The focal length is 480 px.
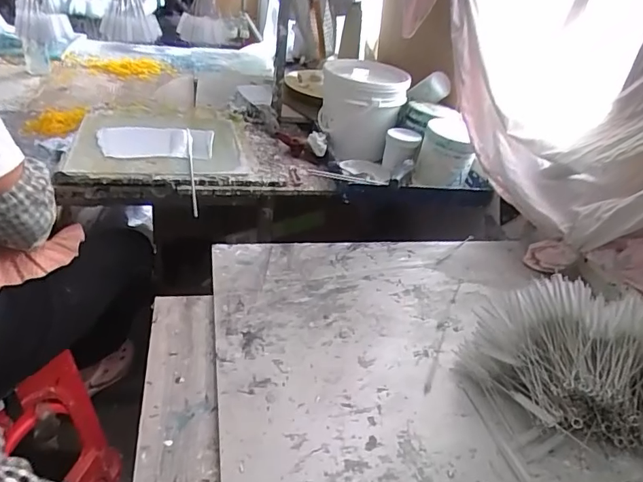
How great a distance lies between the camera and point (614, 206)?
0.648 meters

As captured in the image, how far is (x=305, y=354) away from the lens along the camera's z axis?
58.8cm

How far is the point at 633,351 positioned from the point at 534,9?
609 millimetres

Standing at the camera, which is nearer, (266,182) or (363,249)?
(363,249)

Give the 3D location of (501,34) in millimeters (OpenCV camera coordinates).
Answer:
(322, -368, 865)

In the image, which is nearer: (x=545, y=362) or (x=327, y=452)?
(x=327, y=452)

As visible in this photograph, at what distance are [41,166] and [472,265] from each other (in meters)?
0.637

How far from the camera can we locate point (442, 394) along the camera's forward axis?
0.562m

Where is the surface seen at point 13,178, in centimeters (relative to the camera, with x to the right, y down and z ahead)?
(-37.8, -7.7, 59.6)

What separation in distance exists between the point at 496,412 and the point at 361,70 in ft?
2.649

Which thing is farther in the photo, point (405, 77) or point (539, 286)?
point (405, 77)

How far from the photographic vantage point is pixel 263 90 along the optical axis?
3.826 ft

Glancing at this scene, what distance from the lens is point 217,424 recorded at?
1.660 ft

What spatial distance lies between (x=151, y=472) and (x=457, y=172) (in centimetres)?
73.5

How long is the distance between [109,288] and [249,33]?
2.194 m

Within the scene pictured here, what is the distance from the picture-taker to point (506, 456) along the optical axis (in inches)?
19.74

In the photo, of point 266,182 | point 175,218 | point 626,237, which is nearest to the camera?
point 626,237

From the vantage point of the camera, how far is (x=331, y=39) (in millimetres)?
1434

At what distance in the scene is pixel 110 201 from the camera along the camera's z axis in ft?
2.989

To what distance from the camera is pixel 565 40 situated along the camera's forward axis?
2.795 feet

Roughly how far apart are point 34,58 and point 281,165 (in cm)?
77.5

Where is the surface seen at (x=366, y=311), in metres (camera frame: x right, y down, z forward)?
(0.061, 0.097, 0.662)

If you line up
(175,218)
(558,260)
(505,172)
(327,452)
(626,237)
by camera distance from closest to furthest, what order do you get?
1. (327,452)
2. (626,237)
3. (558,260)
4. (505,172)
5. (175,218)
